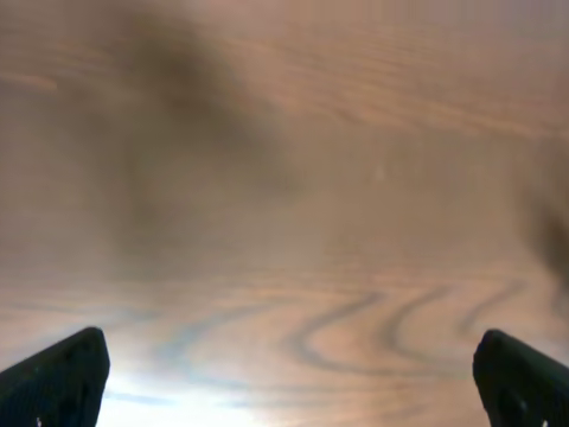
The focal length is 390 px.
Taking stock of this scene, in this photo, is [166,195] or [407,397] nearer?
[166,195]

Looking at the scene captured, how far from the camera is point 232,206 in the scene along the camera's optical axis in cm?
35.2

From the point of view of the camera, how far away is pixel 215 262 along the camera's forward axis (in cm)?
34.0

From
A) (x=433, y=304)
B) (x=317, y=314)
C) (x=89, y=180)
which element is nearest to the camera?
(x=89, y=180)

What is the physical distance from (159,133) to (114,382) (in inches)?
8.22

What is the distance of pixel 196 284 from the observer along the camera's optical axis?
13.08 inches

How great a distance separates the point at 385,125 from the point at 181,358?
1.005 feet

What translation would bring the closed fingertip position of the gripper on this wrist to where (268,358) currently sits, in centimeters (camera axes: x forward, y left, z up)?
(24.7, 1.4, -9.6)

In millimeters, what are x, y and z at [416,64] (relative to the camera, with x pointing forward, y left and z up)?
(441, -152, 171)

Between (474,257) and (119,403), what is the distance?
1.246ft

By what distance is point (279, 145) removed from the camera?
1.227 ft

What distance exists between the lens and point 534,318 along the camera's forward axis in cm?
44.3

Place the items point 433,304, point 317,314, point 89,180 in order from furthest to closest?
1. point 433,304
2. point 317,314
3. point 89,180

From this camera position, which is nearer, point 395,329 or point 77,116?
point 77,116

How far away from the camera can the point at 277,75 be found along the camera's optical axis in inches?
15.11

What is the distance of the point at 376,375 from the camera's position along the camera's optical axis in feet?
1.222

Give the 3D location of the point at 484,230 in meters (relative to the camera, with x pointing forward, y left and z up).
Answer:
(0.438, -0.229, -0.020)

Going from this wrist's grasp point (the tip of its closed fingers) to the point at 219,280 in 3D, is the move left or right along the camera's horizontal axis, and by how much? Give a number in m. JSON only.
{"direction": "left", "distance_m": 0.056}

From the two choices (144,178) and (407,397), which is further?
(407,397)

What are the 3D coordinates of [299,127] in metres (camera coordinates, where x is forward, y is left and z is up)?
(0.383, -0.015, 0.085)

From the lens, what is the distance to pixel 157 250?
12.84 inches

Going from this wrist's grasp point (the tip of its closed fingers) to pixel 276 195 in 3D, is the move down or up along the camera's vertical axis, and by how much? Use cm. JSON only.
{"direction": "up", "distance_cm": 5.1}

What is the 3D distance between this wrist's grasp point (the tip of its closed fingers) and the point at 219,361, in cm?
25.8

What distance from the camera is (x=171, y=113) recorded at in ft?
1.135

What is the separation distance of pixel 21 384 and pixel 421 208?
400 mm

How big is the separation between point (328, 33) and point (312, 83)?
0.063 meters

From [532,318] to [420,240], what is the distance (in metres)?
0.176
